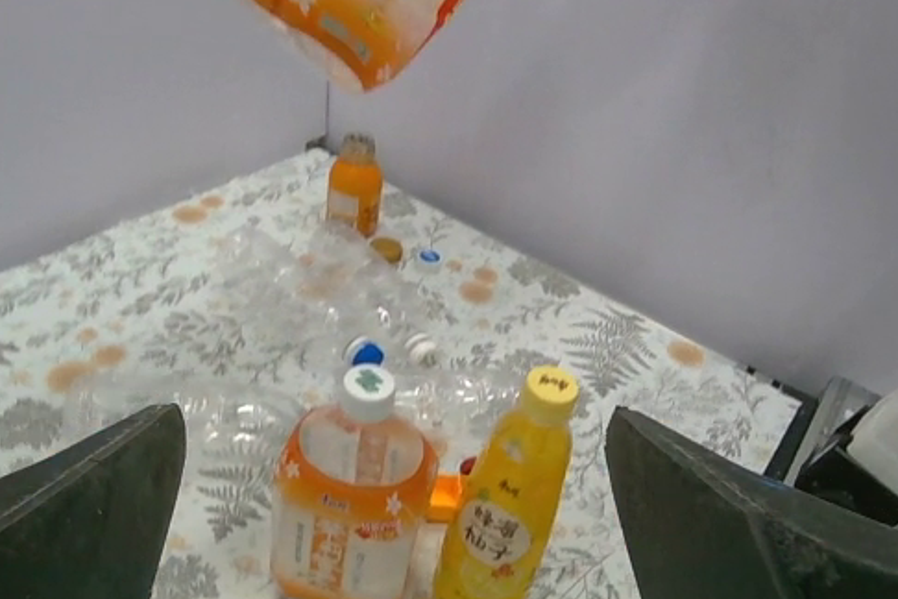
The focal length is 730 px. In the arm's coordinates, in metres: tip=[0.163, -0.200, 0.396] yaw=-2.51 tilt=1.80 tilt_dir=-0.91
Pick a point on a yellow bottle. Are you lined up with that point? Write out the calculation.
Yellow bottle: pixel (497, 538)
Spot straight below the gripper: below the image
Offset right in the image ≈ 0.094 m
Offset up in the image ≈ 0.171 m
Image right, in the arm's axes = (cos(yaw), sin(yaw)) = (cos(-2.51), sin(-2.51)) = (-0.807, -0.590)
Image up, in the arm's axes = (-sin(yaw), cos(yaw)) = (0.590, -0.807)
Move = offset right × image right + offset up × image up = 0.094 × (-0.807, -0.590) + 0.171 × (0.590, -0.807) = (0.025, -0.193) m
Goal = tip + move = (0.163, -0.200) + (0.025, -0.193) = (0.188, -0.393) m
Length of the move = √(0.025² + (-0.193)²) = 0.195 m
Lined up (within 0.02 m)? 0.195 ≥ 0.02, so no
